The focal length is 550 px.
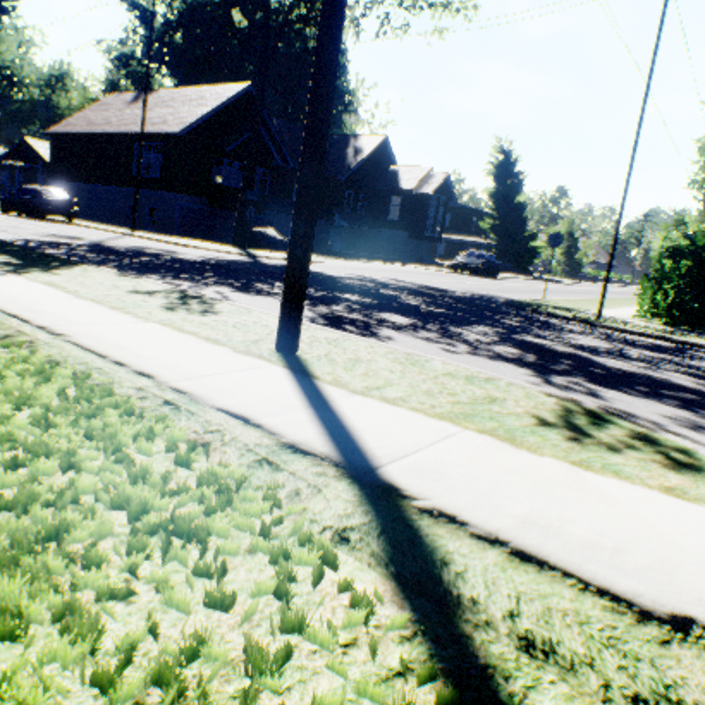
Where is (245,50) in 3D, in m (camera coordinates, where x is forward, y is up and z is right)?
(52.52, 30.52, -10.91)

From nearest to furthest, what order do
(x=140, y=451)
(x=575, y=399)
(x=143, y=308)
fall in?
(x=140, y=451) < (x=575, y=399) < (x=143, y=308)

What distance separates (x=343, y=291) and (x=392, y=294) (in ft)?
5.08

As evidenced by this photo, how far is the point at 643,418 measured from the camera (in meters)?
5.19

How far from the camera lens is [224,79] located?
61.3m

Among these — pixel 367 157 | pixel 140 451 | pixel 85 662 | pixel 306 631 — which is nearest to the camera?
pixel 85 662

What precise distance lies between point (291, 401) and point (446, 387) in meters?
1.60

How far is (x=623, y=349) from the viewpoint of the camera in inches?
393

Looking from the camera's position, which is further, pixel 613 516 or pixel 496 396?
pixel 496 396

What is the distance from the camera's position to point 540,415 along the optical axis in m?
4.41

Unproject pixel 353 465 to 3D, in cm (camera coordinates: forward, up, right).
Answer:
(287, -56, -1)

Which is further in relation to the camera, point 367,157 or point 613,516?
point 367,157

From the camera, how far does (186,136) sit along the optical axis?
104ft

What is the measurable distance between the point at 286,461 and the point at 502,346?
6.07 m

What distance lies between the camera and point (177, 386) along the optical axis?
3.66 metres

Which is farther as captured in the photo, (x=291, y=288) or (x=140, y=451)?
(x=291, y=288)

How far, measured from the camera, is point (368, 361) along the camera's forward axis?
5.31 metres

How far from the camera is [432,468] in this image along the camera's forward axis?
3.00 meters

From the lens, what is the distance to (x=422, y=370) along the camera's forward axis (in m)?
5.31

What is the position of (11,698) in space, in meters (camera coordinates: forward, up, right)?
(1.28, -0.79, -0.79)

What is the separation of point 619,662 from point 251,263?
1627cm

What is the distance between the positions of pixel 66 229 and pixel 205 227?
13.9 metres

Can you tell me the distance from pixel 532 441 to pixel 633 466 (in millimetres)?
587
